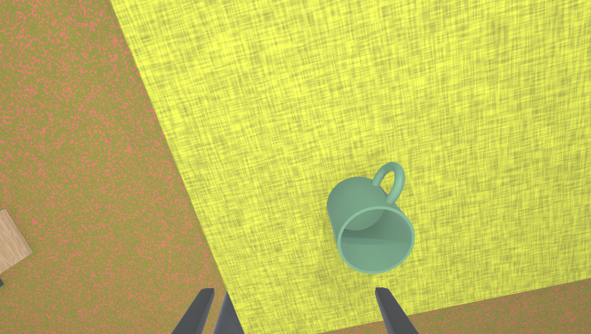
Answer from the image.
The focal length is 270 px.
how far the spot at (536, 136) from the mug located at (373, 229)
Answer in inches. 8.9 inches
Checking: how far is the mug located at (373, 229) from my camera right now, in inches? 13.5 inches
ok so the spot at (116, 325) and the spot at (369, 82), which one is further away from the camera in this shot the spot at (116, 325)
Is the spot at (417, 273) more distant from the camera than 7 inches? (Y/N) Y
